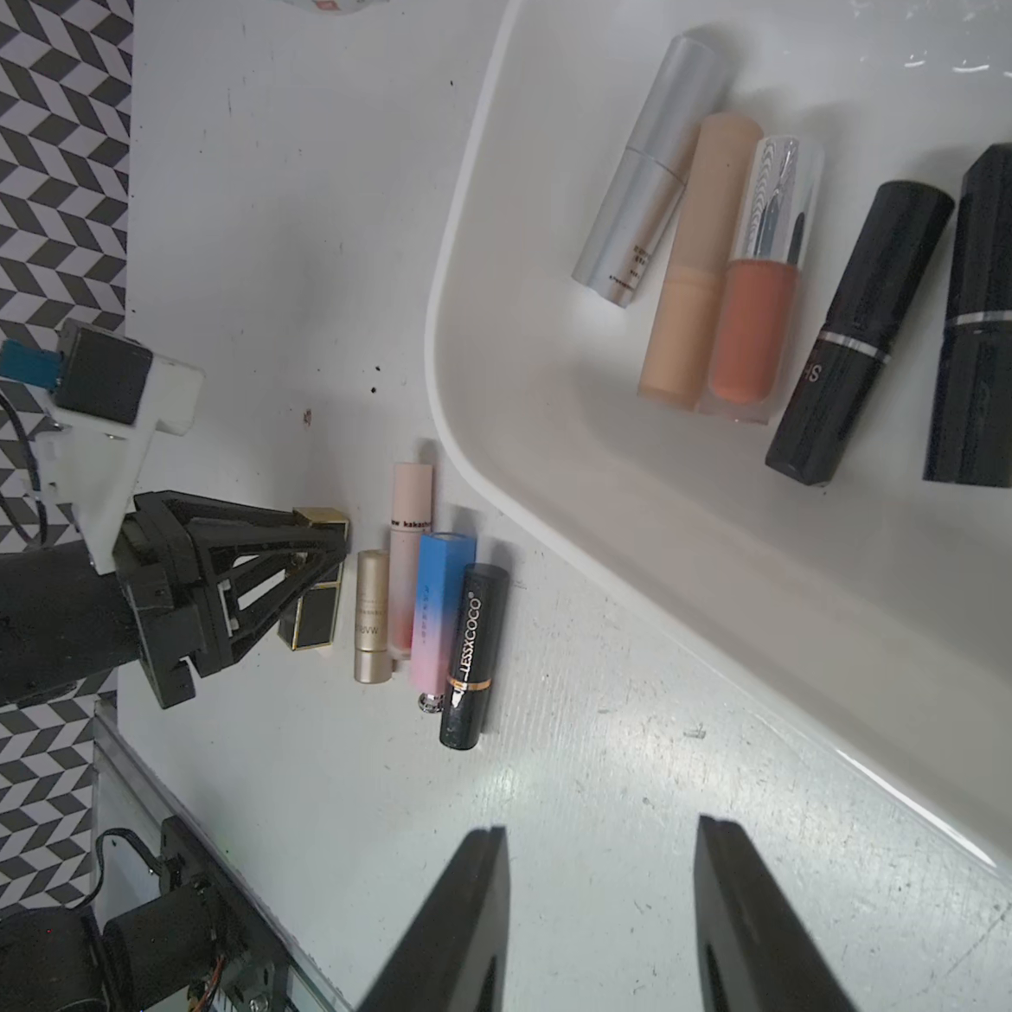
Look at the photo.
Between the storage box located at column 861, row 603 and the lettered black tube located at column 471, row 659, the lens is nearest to the storage box.
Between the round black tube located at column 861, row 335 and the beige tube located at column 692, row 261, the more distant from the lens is the beige tube.
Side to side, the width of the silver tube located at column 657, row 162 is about 2.3 cm.
